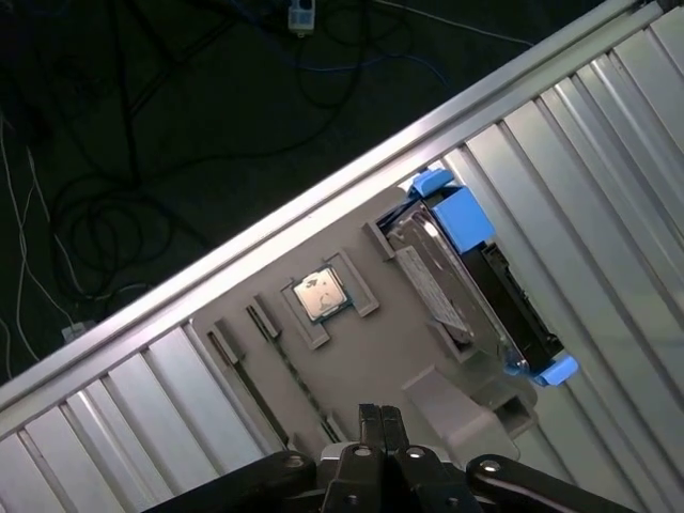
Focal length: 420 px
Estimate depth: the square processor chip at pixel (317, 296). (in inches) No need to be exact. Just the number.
13

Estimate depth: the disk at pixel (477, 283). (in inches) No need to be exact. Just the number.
8

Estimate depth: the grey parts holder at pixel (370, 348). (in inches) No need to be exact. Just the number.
13

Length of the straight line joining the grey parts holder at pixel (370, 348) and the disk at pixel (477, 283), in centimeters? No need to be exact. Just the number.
16

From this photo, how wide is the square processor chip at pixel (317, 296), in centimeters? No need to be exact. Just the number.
4

